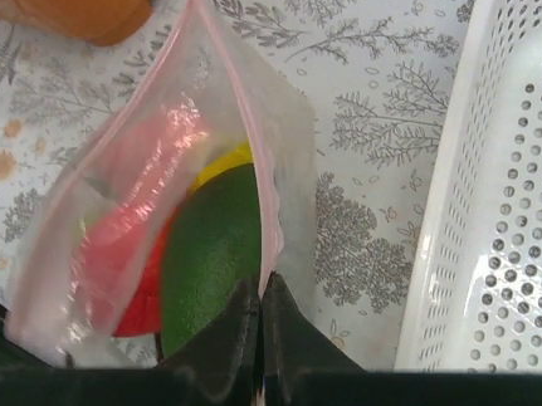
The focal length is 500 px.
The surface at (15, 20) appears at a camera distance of 46.4 cm.
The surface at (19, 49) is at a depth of 51.4 cm.
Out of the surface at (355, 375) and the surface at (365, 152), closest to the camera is the surface at (355, 375).
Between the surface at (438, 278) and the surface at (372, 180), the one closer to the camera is the surface at (438, 278).
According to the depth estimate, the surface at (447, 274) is 29.0 cm from the camera.
